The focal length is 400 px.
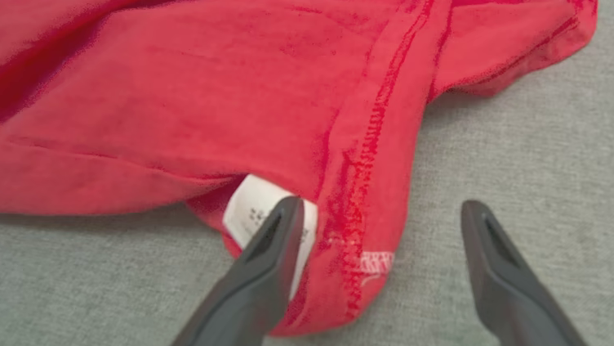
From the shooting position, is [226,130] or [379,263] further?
[226,130]

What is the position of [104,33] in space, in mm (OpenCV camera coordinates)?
(-74, -52, 165)

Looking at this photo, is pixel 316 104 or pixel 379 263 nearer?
pixel 379 263

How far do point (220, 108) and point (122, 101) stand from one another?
0.031 m

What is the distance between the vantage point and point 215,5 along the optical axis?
16.5cm

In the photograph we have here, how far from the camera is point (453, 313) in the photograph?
0.369 feet

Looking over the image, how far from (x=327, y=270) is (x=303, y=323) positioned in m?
0.015

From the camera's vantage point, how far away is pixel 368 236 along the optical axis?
0.373ft

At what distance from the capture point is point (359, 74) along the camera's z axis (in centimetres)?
16.0

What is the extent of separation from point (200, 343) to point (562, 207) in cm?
12.1

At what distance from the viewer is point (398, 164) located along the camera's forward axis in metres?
0.126

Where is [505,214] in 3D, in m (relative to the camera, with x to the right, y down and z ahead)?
(0.068, 0.014, 0.129)

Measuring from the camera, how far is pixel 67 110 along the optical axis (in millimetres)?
151

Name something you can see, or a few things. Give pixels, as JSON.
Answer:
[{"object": "white label", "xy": [243, 213]}]

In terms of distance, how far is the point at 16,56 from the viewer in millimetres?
171

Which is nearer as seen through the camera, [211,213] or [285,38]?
[211,213]

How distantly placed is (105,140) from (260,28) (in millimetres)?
68

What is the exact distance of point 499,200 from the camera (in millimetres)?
133
